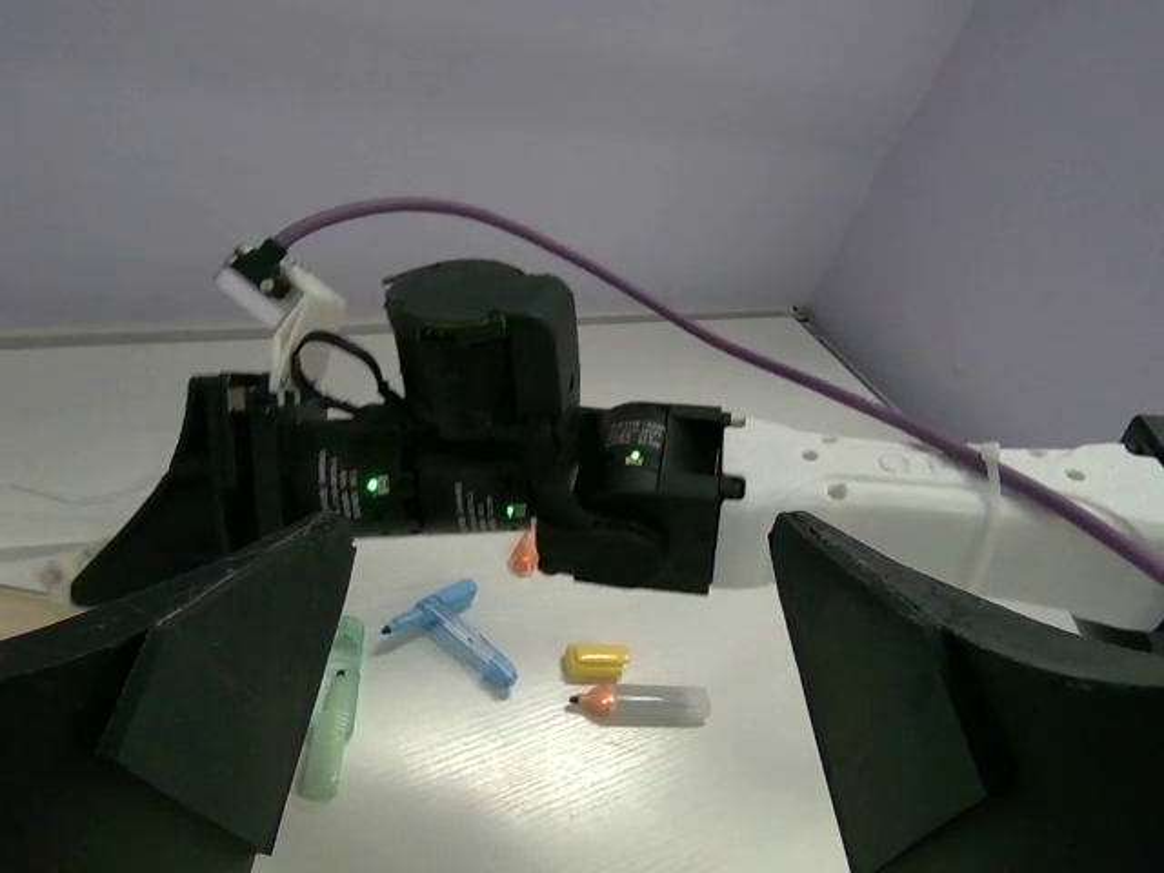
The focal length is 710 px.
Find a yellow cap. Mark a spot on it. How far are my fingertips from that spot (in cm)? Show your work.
Where the fingertips would meet: pixel (559, 524), depth ≈ 14.9 cm
Yellow cap: pixel (588, 662), depth ≈ 50.3 cm
Forward = object depth - fingertip depth = 50.3 - 14.9 = 35.4 cm
Right of the fingertips ≈ 0.7 cm
Down from the fingertips ≈ 13.6 cm
Distance = √(forward² + right² + down²) = √(35.4² + 0.7² + 13.6²) = 37.9 cm
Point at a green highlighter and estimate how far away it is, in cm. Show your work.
Position in the image: (333, 722)
Opposite edges: (312, 799), (360, 622)
Apparent span = √((360 - 312)² + (799 - 622)²) = 183 px
Real span ≈ 11.4 cm
Depth = focal length · real span / apparent span = 710 · 11.4 / 183 = 44.2 cm
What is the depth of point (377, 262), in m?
0.728
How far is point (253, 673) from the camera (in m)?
0.109
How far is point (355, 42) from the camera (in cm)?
57.8
